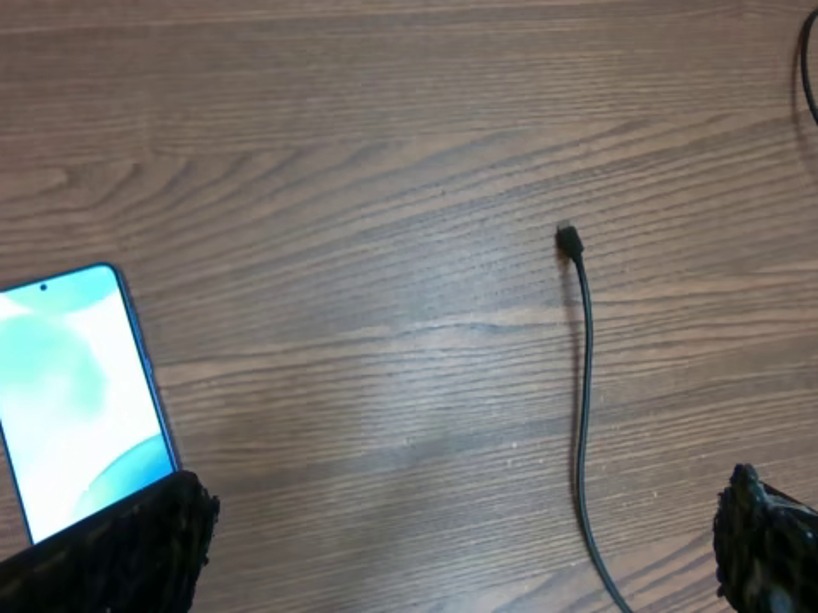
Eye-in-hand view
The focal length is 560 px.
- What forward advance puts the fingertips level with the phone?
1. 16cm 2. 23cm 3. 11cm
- 1. 16cm
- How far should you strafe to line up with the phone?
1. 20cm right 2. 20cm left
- 2. 20cm left
